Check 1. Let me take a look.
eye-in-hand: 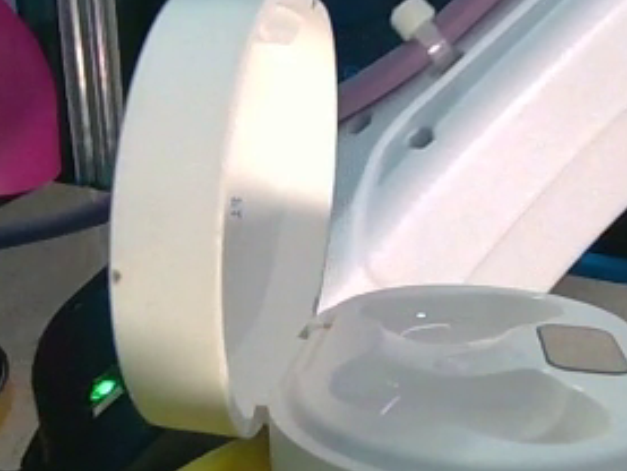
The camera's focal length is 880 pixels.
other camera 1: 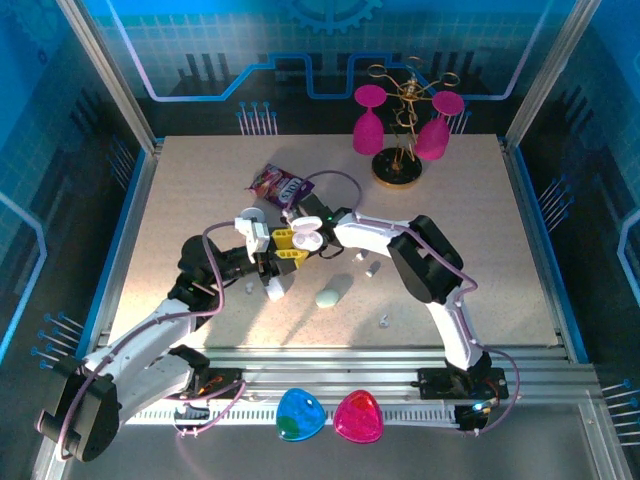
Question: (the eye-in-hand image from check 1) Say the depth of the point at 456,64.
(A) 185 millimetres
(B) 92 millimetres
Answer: A

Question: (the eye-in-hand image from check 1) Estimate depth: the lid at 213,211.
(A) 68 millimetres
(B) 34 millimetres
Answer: A

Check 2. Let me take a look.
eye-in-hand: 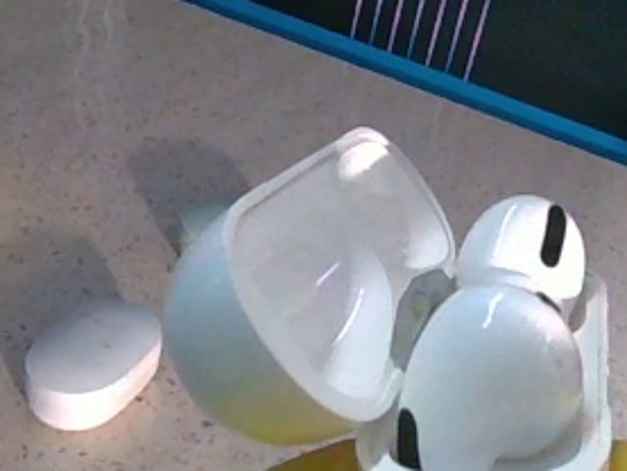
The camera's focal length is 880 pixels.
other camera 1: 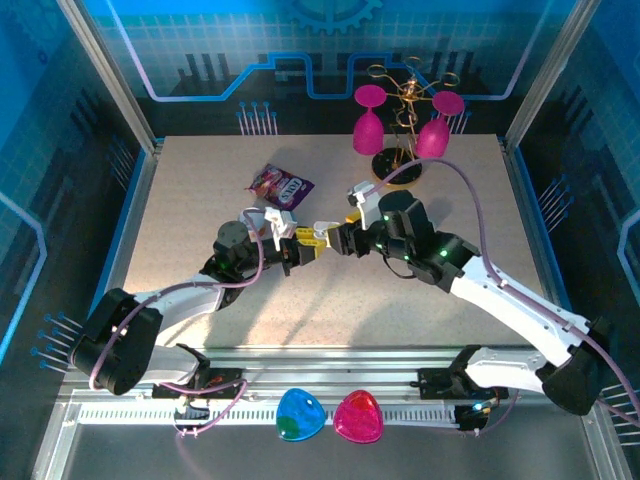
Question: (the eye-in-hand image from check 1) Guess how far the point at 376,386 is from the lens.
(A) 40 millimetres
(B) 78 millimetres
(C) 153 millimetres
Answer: B

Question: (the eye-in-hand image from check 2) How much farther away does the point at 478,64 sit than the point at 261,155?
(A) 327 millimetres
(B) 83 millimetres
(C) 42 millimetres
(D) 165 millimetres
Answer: D

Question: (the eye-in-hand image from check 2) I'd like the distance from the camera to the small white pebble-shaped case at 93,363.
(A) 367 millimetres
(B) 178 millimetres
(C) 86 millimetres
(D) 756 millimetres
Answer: A

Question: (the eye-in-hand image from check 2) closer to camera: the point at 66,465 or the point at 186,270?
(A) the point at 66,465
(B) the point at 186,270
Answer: B

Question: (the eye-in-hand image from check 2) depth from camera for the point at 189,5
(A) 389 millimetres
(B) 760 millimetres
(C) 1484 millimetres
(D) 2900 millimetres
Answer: B

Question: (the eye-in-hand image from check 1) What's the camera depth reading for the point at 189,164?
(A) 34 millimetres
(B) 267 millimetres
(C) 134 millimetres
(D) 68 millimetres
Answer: D

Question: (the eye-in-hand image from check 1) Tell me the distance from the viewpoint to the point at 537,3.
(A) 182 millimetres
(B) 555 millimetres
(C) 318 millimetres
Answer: A

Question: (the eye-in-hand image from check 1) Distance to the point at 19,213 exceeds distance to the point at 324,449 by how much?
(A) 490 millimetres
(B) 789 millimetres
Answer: B

